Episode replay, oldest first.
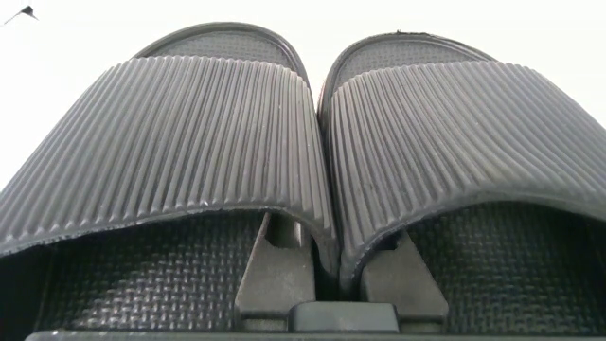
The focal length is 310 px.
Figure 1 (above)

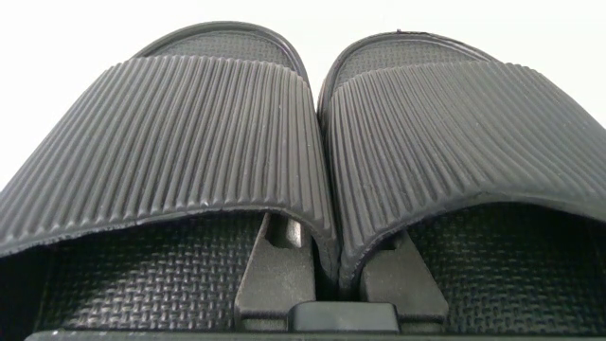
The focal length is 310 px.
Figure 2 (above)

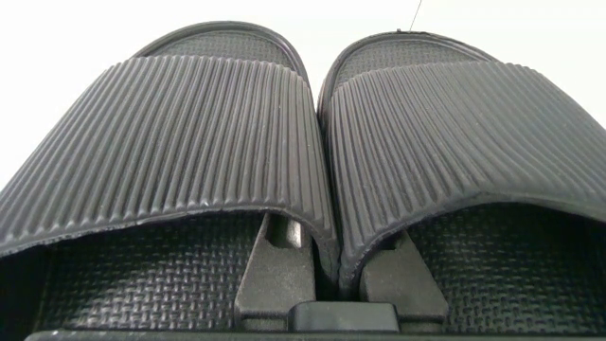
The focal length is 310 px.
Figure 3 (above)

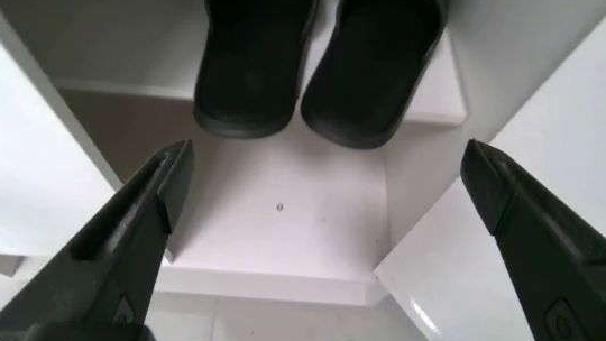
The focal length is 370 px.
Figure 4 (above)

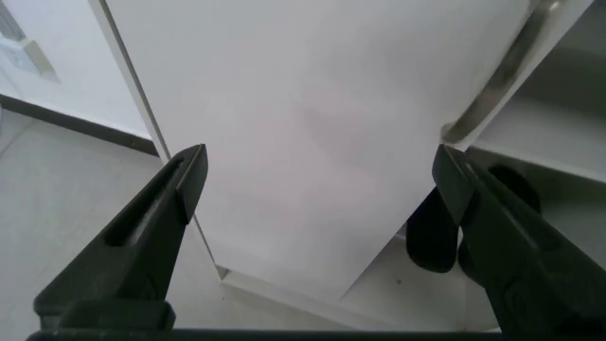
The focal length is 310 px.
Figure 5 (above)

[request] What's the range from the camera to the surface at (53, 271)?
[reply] about 59.2 centimeters
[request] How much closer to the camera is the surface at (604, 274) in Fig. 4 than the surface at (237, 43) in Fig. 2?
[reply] 5.3 centimeters
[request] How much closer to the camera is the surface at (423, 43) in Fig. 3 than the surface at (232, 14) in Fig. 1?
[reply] 22.6 centimeters
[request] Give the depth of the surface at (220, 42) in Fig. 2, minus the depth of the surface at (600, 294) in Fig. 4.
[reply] 5.7 centimeters
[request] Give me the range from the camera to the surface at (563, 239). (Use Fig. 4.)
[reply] about 8.4 centimeters
